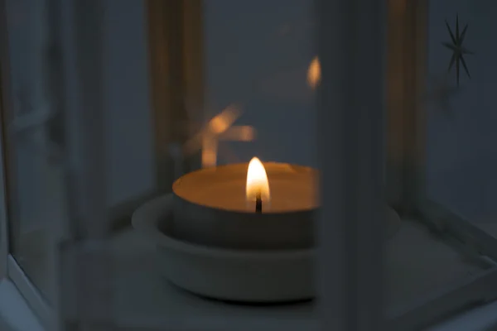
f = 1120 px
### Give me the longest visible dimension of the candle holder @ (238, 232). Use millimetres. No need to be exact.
72

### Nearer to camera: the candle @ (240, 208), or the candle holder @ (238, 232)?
candle holder

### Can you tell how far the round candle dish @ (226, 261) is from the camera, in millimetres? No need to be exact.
301

